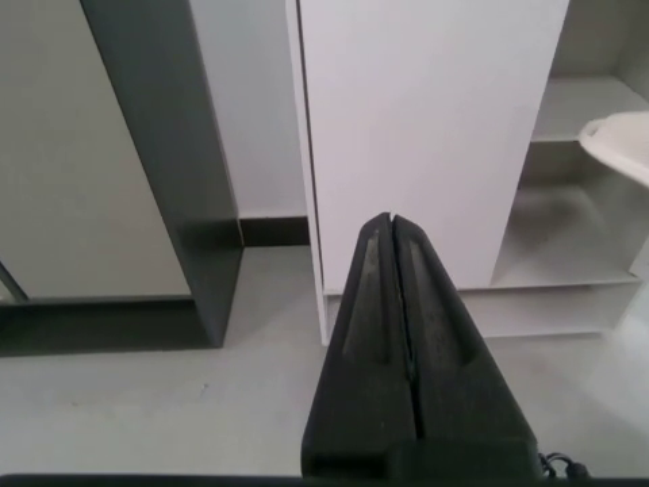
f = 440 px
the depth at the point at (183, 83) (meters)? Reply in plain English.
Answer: It's roughly 0.533 meters from the lens.
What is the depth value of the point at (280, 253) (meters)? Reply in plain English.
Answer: Roughly 0.793 meters.
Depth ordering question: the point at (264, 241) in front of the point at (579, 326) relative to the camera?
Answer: No.
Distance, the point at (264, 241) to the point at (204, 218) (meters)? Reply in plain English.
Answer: The distance is about 0.222 meters.
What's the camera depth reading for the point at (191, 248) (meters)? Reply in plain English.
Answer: I'd estimate 0.541 meters.
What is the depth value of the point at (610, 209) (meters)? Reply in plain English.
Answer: 0.598 meters from the camera.
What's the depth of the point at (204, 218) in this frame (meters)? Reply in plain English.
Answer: 0.597 meters or so.
